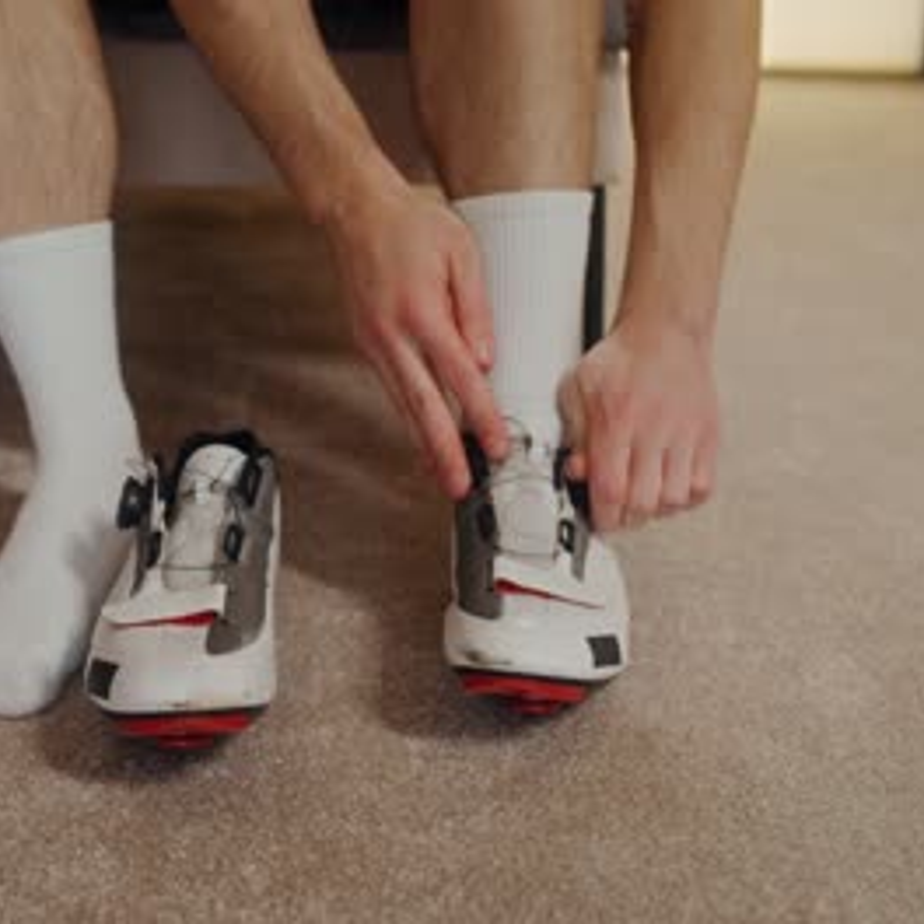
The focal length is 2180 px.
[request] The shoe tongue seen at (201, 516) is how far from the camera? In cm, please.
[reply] 117 centimeters.
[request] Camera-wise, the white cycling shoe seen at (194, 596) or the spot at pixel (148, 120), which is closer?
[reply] The white cycling shoe seen at (194, 596).
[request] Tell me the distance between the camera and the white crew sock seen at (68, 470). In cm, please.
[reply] 126 centimeters.
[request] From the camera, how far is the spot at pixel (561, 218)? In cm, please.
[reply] 121 centimeters.
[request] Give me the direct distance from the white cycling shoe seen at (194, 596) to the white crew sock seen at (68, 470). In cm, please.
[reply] 17 centimeters.
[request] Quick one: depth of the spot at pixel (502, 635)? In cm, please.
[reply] 112 centimeters.
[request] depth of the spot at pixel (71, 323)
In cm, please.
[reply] 125 centimeters.
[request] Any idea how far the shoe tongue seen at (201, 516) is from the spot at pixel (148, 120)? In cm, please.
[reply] 44 centimeters.
